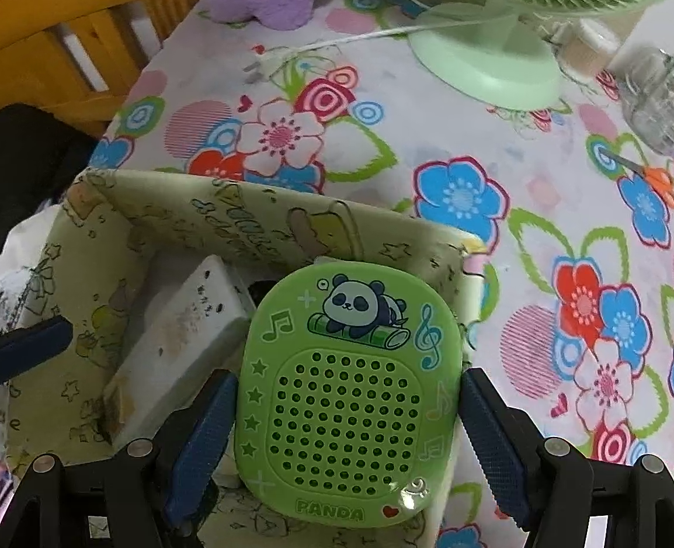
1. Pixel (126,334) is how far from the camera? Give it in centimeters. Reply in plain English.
It's roughly 21.5 centimetres from the lens.
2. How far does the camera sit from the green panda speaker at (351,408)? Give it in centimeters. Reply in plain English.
Close to 11.2 centimetres.
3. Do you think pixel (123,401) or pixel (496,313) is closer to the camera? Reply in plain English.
The nearer one is pixel (123,401).
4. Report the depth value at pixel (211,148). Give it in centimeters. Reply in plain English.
It's roughly 26.6 centimetres from the lens.
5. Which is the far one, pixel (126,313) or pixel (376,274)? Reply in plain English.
My answer is pixel (126,313).
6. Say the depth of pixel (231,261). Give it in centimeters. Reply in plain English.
It's 20.5 centimetres away.
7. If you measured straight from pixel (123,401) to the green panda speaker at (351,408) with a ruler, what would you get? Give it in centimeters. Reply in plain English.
They're about 13.3 centimetres apart.
